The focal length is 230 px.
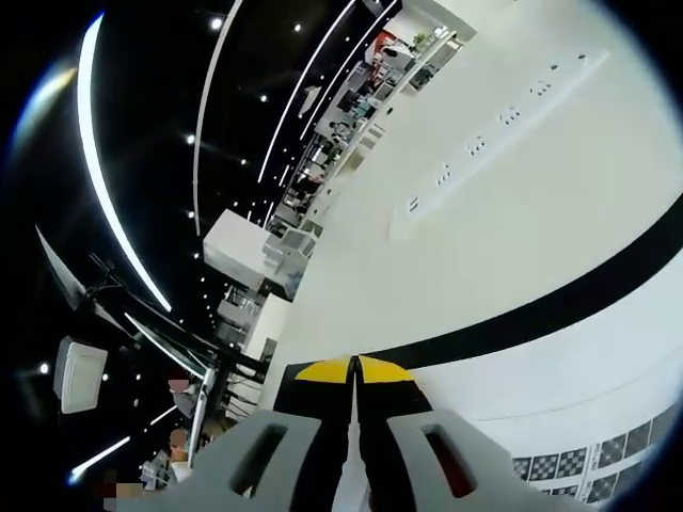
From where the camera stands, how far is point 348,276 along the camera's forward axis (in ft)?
0.886

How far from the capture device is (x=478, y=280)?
0.094 meters

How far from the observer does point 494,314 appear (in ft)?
0.250

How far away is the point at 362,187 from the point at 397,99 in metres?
1.666

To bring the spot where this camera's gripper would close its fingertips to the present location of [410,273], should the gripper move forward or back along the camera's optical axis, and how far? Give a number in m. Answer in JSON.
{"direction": "forward", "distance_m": 0.027}

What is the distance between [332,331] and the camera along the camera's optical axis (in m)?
0.227

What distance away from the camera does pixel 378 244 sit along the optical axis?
23.4 cm

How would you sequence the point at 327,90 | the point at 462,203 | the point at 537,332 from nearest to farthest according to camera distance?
the point at 537,332 < the point at 462,203 < the point at 327,90

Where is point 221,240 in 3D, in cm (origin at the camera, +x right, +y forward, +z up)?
(-262.3, 402.8, 40.9)

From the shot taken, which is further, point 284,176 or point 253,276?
point 284,176

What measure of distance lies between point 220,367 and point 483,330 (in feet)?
1.847

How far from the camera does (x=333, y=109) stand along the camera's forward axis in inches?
185.63

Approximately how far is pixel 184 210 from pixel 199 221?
60.6 cm

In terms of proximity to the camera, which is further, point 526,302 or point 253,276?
point 253,276

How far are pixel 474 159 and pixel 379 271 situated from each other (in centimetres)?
12.4

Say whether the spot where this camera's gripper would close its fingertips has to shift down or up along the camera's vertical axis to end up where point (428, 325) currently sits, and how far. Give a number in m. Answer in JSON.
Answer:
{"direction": "up", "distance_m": 0.028}

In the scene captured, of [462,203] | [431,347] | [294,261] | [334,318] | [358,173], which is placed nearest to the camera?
[431,347]

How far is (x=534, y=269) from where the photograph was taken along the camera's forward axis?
0.067 meters

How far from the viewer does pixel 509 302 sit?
0.236 ft

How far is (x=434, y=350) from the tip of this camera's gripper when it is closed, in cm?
5.1

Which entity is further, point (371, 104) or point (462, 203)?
point (371, 104)

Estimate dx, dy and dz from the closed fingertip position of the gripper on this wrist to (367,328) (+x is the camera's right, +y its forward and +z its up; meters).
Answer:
(0.009, 0.041, 0.010)

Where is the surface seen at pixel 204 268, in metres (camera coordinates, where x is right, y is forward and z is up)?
(-3.287, 4.296, -0.171)

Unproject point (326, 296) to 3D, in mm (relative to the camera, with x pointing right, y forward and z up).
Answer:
(-35, 313, -50)

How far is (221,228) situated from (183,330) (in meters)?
4.397

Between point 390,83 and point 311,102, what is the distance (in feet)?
8.976

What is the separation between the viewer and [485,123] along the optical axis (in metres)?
0.141
